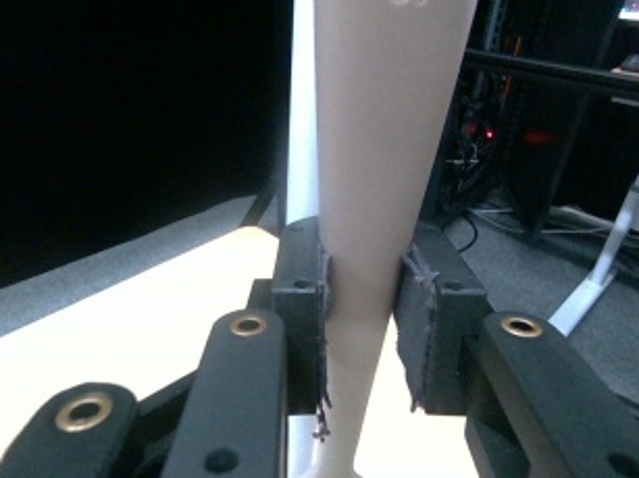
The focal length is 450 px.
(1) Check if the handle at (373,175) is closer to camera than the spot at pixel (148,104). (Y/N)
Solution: Y
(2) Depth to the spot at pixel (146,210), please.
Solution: Approximately 149.0 cm.
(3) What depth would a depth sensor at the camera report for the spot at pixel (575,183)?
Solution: It's 181.3 cm away.
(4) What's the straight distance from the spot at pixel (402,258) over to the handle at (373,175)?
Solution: About 2.2 cm, straight-line.
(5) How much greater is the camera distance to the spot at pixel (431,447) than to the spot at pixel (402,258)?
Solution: Looks like 31.3 cm.
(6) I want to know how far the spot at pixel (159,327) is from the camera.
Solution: That's 51.1 cm.
